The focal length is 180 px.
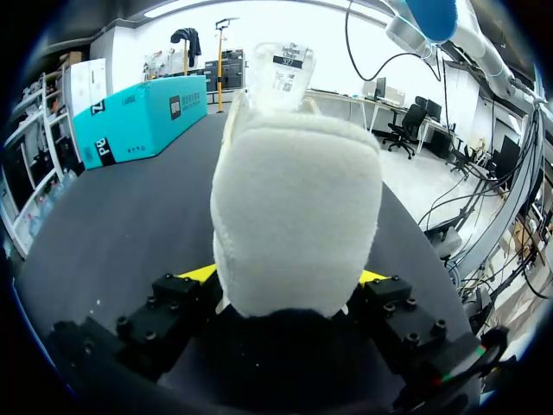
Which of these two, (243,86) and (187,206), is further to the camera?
(243,86)

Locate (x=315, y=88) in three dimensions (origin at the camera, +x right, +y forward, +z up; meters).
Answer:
(0.581, 2.555, 1.898)

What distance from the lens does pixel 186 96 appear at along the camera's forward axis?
0.388m

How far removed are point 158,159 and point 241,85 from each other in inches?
101.02

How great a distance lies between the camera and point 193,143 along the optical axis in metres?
0.347

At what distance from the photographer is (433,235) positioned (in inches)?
26.38

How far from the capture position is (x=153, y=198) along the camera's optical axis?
7.78 inches

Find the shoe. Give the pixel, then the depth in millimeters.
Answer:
(294, 217), 50 millimeters

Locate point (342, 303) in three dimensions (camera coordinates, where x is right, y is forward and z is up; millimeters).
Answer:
(25, 63, -41)

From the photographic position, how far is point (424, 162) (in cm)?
240.0

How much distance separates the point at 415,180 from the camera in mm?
1849

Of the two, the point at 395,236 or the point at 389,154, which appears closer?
the point at 395,236

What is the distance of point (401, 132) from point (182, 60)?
3.549 meters

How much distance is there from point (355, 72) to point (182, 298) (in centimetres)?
353.5

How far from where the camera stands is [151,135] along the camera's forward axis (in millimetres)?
269

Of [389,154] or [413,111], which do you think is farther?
[389,154]

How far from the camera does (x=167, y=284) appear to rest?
0.064 m

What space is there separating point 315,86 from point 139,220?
3.188 meters
